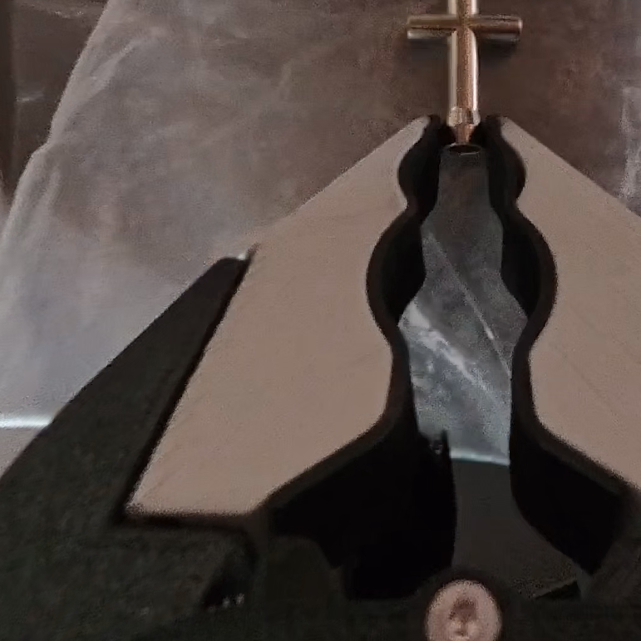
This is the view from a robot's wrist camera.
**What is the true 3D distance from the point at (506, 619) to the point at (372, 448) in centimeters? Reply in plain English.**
About 2.2 cm.

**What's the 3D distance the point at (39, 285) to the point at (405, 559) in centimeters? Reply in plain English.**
Roughly 9.6 cm in a straight line.

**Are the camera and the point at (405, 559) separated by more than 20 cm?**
No

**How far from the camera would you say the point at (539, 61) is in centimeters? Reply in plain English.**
Somewhere near 14.2 cm.

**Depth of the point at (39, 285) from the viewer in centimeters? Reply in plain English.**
Estimated at 16.2 cm.

